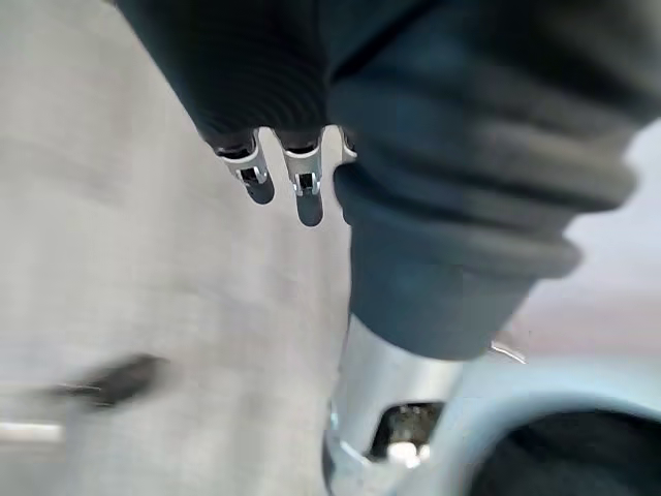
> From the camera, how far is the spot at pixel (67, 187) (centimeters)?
~48.5 centimeters.
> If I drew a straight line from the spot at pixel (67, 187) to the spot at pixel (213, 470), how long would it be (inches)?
~20.0 inches.
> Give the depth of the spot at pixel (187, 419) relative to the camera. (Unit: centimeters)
~53.6 centimeters.
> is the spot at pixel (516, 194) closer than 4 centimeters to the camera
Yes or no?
No.
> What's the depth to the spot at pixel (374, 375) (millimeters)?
~90 millimeters.
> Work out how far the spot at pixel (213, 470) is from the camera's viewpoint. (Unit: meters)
~0.548 meters.
